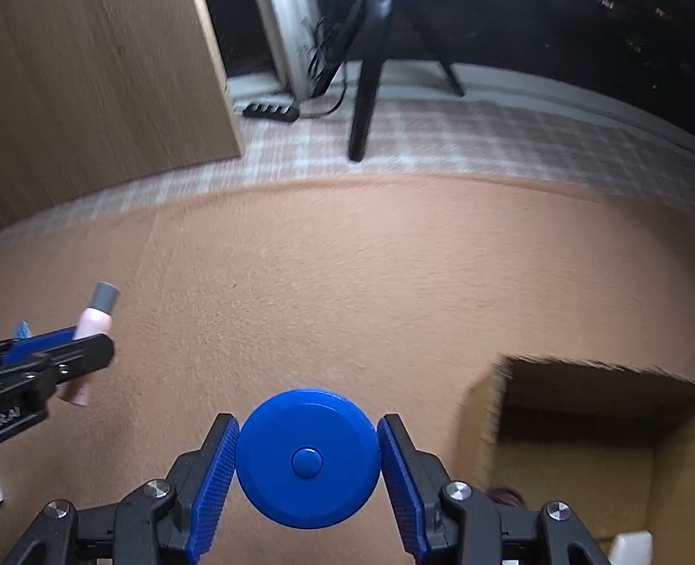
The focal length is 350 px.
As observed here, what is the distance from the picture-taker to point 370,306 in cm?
21.6

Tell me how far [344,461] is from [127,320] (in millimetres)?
210

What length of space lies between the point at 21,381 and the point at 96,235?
26.0 cm

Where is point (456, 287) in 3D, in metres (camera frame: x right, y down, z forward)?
(0.071, 0.002, 0.219)

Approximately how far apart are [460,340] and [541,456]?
8.5 centimetres

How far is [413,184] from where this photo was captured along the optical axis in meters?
0.27

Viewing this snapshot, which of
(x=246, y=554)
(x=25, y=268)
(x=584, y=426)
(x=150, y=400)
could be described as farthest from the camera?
(x=25, y=268)

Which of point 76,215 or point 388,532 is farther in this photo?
point 76,215

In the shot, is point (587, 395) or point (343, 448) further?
point (587, 395)

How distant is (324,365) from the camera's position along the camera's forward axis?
19.8 centimetres

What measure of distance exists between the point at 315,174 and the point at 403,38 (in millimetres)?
223

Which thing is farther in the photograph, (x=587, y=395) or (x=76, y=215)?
(x=76, y=215)

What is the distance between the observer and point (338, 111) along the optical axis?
340 millimetres

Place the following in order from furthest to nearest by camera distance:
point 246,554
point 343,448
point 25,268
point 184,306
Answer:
point 25,268 > point 184,306 > point 246,554 > point 343,448

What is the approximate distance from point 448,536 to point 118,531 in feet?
0.24

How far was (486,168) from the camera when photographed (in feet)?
0.93

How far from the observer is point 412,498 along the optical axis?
7.2cm

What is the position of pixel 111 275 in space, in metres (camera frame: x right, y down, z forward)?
(-0.199, -0.012, 0.248)

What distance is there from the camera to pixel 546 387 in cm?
14.9

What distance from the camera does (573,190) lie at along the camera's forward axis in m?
0.27

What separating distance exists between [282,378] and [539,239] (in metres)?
0.21

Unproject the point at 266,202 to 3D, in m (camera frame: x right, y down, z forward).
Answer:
(-0.063, -0.065, 0.271)

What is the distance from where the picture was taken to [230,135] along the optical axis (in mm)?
290
